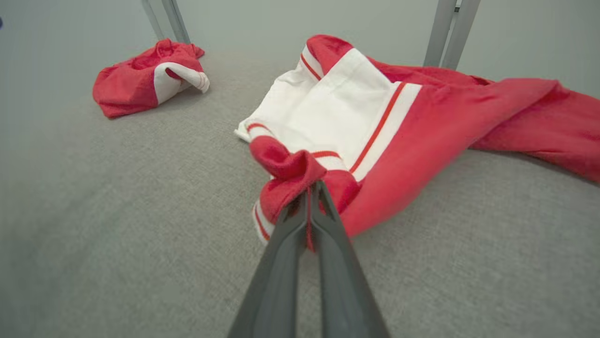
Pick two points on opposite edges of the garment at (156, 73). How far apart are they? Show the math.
Physical span ≈ 15.5 cm
Edge pixels: (92, 93), (198, 61)
Span in pixels = √((198 − 92)² + (93 − 61)²) = 111 px
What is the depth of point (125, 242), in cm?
16.6
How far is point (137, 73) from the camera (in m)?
0.278
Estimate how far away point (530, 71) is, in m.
0.455
